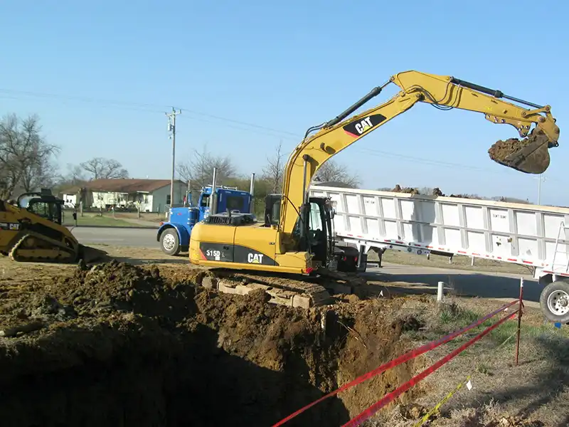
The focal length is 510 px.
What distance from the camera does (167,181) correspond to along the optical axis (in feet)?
252

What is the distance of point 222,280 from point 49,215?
8.03 metres

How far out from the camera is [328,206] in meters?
11.2

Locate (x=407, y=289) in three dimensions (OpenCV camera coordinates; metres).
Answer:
(3.47, 2.14, 14.43)

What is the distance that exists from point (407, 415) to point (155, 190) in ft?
229

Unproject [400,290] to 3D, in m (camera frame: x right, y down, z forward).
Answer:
(3.20, 2.12, 14.10)

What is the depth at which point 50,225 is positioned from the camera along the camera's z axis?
48.6 feet

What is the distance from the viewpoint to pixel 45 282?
11.2 metres

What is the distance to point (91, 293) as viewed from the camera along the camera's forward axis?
8.82 metres

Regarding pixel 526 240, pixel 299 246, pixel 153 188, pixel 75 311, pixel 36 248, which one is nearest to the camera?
pixel 75 311

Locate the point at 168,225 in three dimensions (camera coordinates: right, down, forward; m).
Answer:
(-3.95, 0.43, 17.44)

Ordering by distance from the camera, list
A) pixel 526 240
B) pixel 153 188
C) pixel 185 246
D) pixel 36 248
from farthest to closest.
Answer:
pixel 153 188
pixel 185 246
pixel 36 248
pixel 526 240

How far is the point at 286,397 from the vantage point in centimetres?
844

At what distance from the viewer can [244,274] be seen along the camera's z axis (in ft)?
35.0

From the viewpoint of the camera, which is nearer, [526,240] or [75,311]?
[75,311]

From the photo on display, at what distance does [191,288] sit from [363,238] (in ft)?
21.4

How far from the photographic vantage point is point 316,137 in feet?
36.1

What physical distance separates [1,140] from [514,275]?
50.1 meters

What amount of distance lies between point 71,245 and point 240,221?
6972 mm

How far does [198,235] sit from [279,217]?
1709mm

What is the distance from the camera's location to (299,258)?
9891 mm

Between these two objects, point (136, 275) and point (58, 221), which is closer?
point (136, 275)

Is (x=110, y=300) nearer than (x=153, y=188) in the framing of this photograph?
Yes
